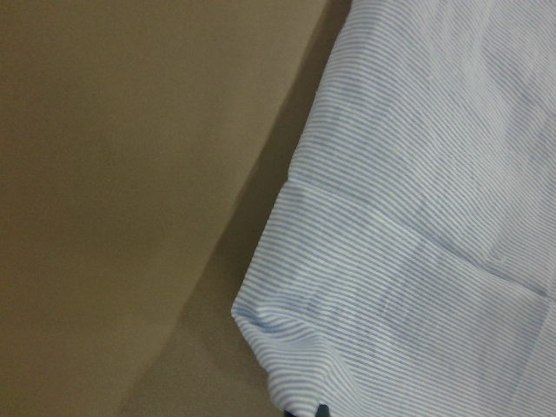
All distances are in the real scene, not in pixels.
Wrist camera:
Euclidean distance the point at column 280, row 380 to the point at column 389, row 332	92 millimetres
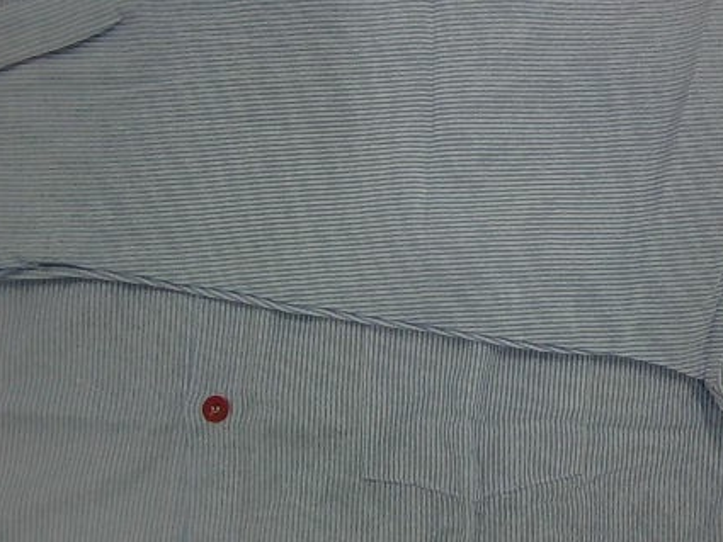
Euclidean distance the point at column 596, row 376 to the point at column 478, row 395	59 millimetres
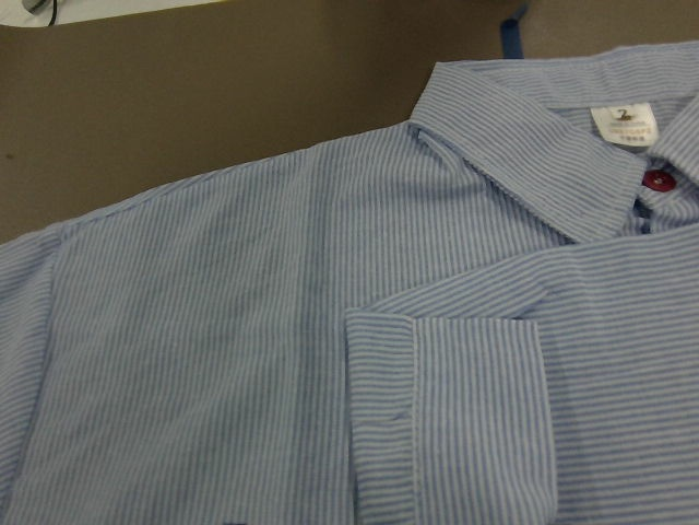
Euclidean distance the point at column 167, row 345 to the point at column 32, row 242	96 millimetres
